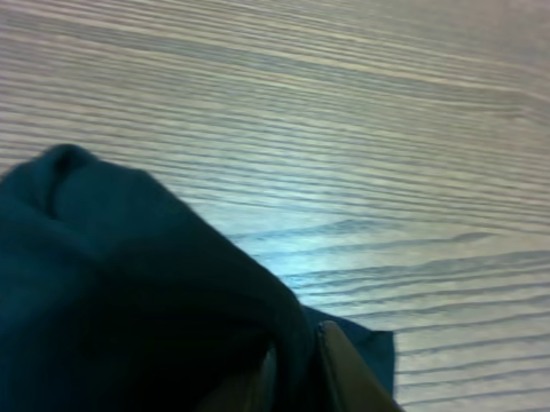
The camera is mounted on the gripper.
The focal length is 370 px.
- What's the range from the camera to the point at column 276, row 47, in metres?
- Approx. 0.22 metres.
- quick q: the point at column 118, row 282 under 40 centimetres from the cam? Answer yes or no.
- Yes.
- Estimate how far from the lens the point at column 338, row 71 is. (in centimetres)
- Approx. 22 centimetres.
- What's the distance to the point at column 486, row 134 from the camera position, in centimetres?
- Approx. 22 centimetres.
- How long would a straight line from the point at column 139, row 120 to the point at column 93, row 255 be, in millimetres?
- Approx. 70 millimetres.
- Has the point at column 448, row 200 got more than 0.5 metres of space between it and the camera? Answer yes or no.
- No.
